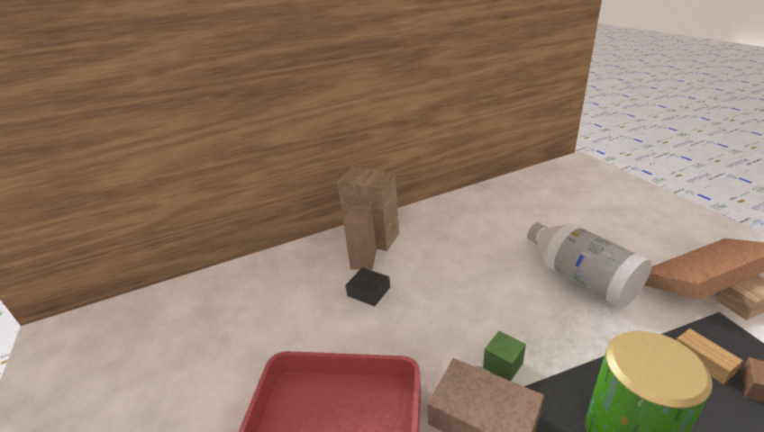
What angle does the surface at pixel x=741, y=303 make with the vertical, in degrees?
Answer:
0
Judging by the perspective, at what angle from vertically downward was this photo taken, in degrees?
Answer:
57
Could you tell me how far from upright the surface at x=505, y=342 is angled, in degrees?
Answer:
90
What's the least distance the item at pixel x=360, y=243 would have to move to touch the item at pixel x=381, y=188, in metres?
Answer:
0.004
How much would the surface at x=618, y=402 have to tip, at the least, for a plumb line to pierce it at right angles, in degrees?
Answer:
90
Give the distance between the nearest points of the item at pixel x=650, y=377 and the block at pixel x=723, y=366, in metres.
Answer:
0.093
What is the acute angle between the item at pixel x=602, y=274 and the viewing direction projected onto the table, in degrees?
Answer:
32
